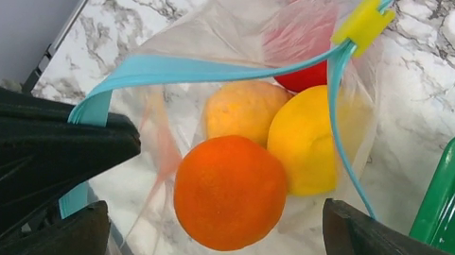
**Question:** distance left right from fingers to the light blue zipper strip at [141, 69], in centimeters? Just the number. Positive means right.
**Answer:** -2.1

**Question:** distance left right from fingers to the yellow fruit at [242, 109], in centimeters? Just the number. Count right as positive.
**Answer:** 1.5

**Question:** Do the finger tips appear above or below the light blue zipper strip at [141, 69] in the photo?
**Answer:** below

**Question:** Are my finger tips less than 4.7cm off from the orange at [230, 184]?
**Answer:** no

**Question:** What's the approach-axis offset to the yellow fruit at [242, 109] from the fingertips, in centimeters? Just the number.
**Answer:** 12.9

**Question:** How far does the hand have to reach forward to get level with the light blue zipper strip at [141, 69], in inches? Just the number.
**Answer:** 0.5

